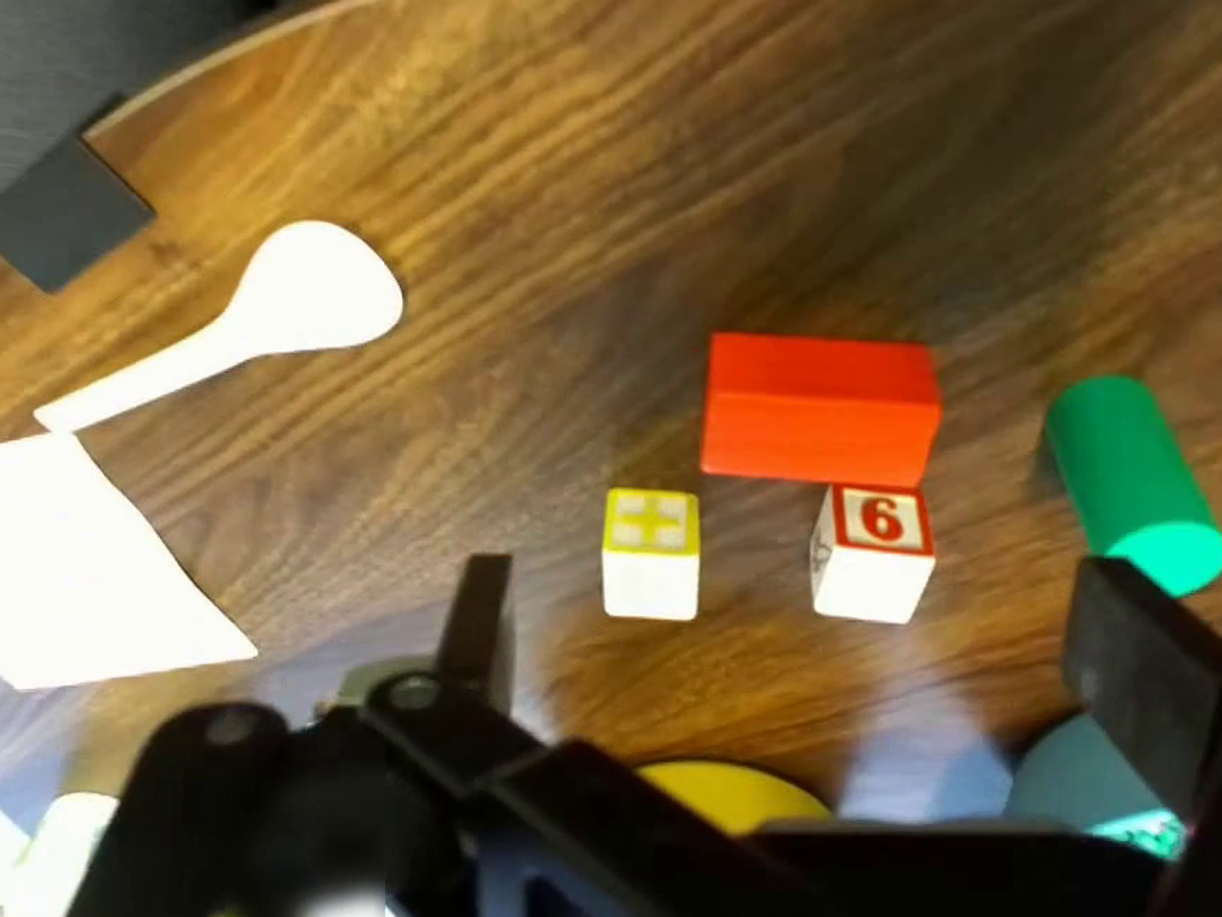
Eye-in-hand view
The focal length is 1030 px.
[request] What's the red rectangular block at 820,402's width, in centimetres?
[reply] 3.9 cm
[request] How far does the red rectangular block at 820,402 extend at its longest, in centimetres?
[reply] 6.0 cm
[request] Work out which of the green cylinder at 1132,491 and the white-and-red lettered cube at 871,540 is closer to the camera.
[reply] the green cylinder
